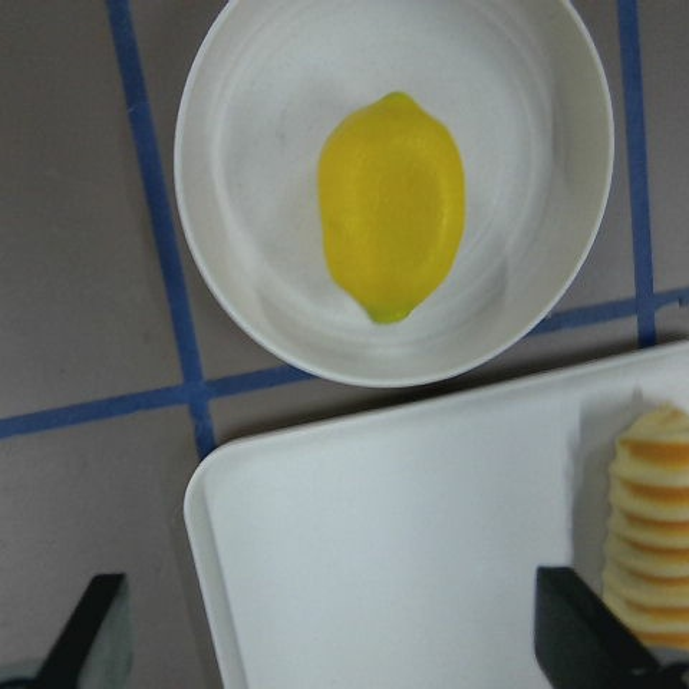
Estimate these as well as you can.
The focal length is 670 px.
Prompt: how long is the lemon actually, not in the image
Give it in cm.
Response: I'd say 8.9 cm.

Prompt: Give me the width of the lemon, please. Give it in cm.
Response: It measures about 5.6 cm.

